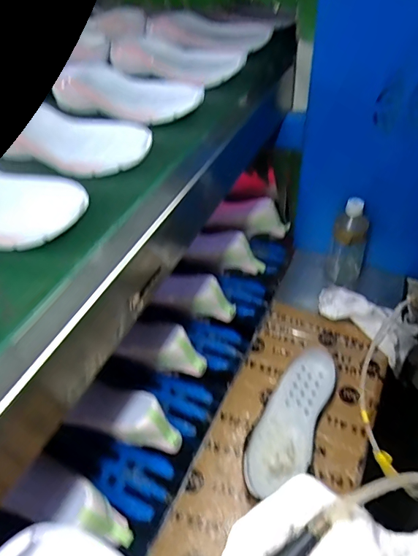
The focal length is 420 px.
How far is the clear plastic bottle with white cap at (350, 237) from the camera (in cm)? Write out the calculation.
Edge pixels: (357, 197), (340, 286)
True size ≈ 18.0 cm
Size in the image = √((357 − 340)² + (286 − 197)²) = 91 px
Distance = focal length × true size ÷ size in the image = 420 × 18.0 ÷ 91 = 83.1 cm
